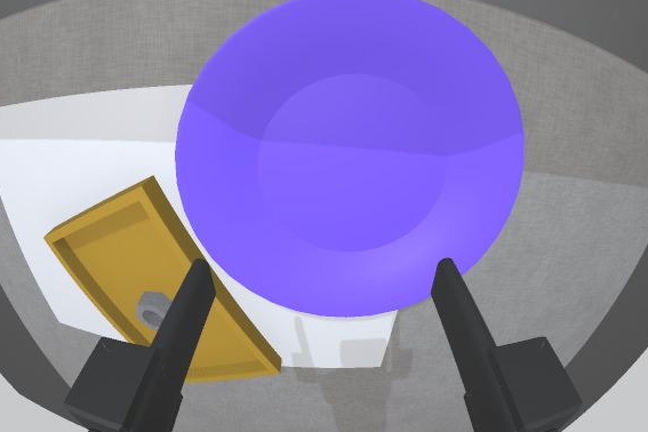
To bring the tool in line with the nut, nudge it left.
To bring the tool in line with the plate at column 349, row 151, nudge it right.
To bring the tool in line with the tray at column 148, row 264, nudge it left.
